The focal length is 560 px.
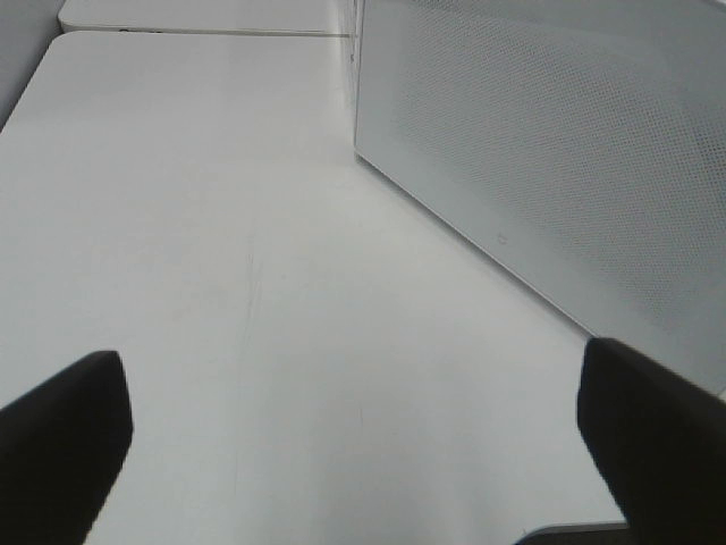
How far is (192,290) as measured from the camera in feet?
1.448

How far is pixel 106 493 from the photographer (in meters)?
0.112

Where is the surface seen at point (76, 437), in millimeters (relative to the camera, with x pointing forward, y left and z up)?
(100, 50, -33)

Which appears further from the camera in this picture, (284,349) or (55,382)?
(284,349)

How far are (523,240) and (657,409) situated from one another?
0.341 meters

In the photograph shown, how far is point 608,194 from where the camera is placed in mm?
347

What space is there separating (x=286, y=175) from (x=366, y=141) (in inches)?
3.26

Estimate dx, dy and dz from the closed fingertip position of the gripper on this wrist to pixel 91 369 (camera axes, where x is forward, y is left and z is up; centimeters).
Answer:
(-1.5, 5.0, 0.9)

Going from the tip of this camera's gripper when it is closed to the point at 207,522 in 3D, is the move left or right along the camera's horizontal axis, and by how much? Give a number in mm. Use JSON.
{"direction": "left", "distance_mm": 91}

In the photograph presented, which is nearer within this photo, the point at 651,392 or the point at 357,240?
the point at 651,392

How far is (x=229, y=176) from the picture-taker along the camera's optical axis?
526 millimetres

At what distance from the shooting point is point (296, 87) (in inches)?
24.42

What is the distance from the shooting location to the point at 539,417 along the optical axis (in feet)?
1.265

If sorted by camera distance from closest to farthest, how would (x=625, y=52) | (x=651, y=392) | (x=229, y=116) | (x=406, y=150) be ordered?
1. (x=651, y=392)
2. (x=625, y=52)
3. (x=406, y=150)
4. (x=229, y=116)

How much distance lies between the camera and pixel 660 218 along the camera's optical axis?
1.072 feet

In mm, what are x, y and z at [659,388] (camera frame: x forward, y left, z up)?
(95, -50, -24)

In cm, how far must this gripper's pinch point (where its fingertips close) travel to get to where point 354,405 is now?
27.5

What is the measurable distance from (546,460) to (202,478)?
21.9 cm

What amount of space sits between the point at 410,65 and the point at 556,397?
0.869 ft

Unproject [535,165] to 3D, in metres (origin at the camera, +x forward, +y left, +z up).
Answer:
(0.380, -0.118, 0.056)

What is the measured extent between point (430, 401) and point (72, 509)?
314 mm

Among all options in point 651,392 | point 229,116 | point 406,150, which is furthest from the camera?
point 229,116

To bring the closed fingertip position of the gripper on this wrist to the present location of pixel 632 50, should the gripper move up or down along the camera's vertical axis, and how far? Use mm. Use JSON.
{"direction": "up", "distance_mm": 134}

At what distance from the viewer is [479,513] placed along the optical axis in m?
0.344

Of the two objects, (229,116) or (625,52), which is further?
(229,116)

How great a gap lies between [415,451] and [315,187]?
256 mm

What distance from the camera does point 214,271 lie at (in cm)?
45.4
